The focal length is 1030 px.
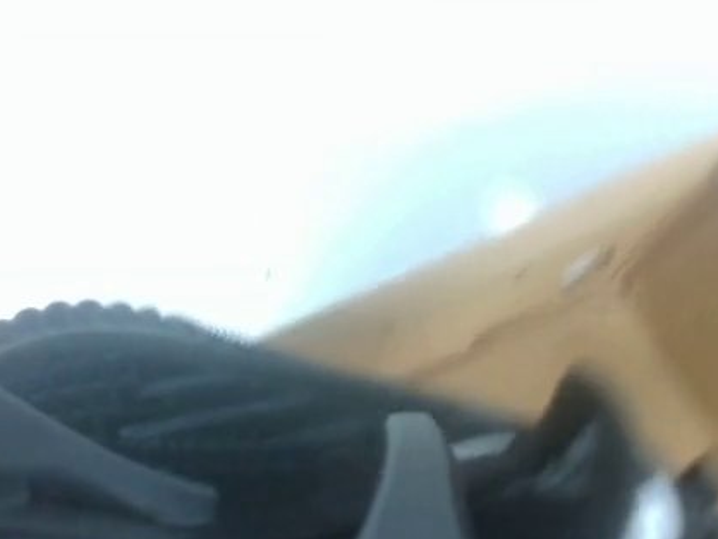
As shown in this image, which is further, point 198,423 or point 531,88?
point 531,88

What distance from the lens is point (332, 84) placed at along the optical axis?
0.552 meters

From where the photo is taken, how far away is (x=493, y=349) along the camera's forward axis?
49.3cm

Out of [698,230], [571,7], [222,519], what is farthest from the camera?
[571,7]

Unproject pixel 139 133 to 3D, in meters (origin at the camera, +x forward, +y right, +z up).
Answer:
(0.528, -0.113, 0.071)

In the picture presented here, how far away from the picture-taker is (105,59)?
21.39 inches

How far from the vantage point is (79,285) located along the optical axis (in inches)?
19.29

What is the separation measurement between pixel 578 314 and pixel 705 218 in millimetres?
83

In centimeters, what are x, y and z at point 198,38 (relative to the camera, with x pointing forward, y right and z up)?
(55.5, -8.6, 12.4)

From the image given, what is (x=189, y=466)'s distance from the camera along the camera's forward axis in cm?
17.6

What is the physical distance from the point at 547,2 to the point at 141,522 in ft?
1.602

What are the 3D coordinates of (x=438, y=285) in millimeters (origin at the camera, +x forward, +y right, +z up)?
(378, 29, -6)

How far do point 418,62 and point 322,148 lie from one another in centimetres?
7.6

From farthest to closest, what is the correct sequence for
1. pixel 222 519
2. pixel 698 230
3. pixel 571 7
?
pixel 571 7 → pixel 698 230 → pixel 222 519

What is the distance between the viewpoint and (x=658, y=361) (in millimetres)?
507

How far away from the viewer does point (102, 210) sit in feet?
1.665

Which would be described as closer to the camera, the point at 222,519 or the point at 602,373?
the point at 222,519

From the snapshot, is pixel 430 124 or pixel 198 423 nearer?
pixel 198 423

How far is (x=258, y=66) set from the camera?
552 mm

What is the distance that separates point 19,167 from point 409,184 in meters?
0.198

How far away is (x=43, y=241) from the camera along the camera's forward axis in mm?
497

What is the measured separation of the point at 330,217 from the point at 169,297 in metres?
0.092

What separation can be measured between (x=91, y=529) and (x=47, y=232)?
367mm
